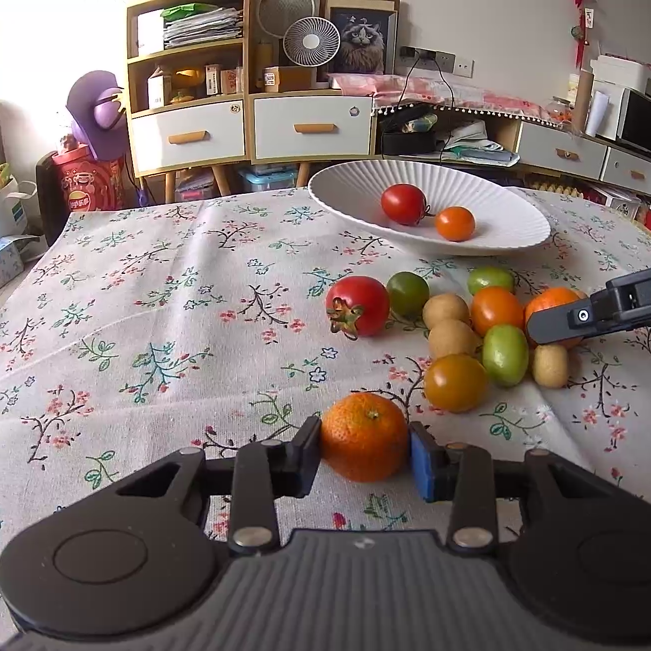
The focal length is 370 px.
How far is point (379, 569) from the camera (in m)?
0.05
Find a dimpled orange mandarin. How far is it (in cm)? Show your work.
Location: (364, 437)
Endpoints: (364, 392), (364, 482)
Size in the image = 482 - 392 = 90 px
Real size ≈ 3.4 cm
Depth = focal length × real size / size in the image = 370 × 3.4 / 90 = 14.0 cm
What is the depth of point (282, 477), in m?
0.10
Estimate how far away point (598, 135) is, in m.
1.16
